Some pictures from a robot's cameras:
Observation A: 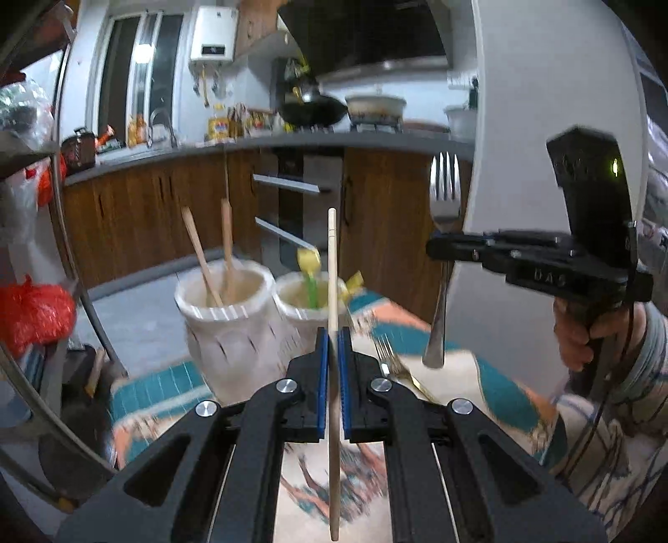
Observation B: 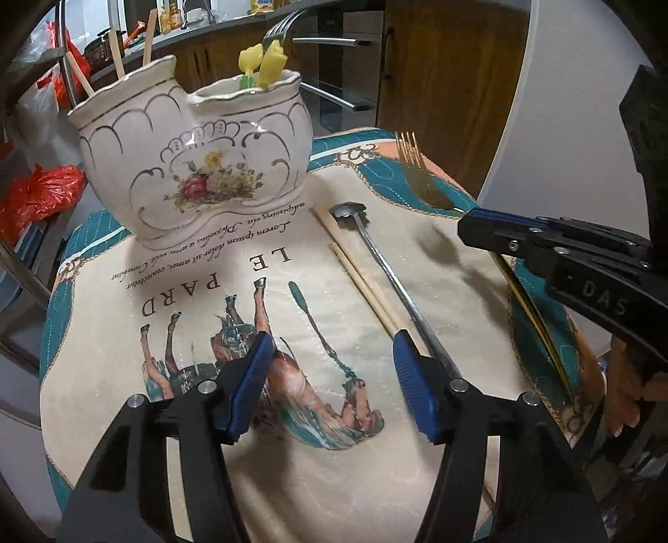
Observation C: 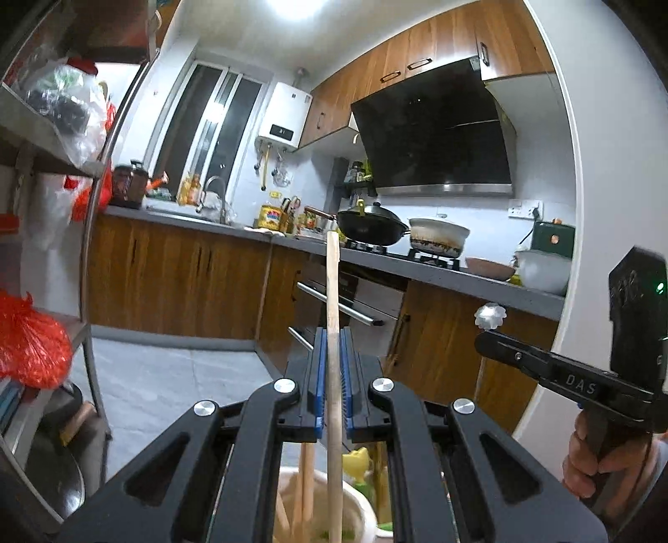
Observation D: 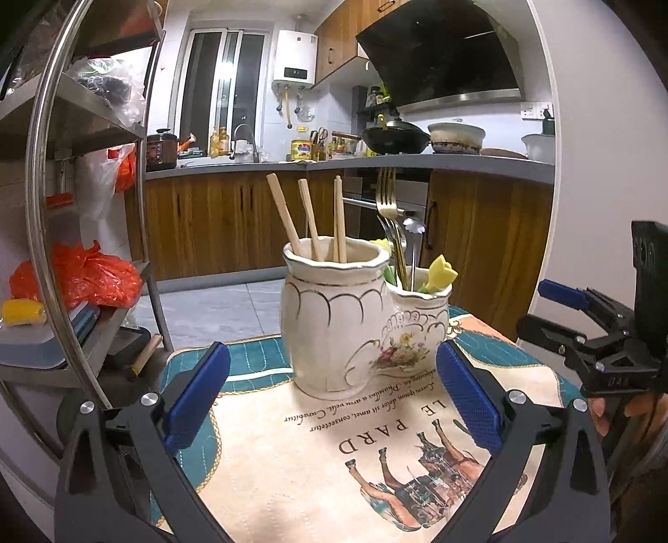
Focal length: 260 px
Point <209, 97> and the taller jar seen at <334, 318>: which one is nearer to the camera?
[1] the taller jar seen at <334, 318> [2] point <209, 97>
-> 1
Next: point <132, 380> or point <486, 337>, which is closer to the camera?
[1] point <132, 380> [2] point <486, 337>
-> 2
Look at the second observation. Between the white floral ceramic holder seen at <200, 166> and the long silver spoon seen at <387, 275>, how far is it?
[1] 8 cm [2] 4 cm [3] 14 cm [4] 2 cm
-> 3
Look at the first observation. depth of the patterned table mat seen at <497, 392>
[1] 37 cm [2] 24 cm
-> 2
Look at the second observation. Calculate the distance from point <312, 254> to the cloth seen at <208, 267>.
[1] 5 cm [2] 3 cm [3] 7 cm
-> 3
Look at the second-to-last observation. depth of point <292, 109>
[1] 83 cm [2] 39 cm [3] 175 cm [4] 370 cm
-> 3
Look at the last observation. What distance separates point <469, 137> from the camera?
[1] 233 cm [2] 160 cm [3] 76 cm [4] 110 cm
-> 3
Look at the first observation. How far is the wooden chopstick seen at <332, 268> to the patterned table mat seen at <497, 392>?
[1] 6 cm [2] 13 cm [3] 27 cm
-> 3
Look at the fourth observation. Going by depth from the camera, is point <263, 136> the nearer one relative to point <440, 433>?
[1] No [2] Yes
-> 1
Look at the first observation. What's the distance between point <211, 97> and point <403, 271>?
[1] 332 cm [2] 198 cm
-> 2
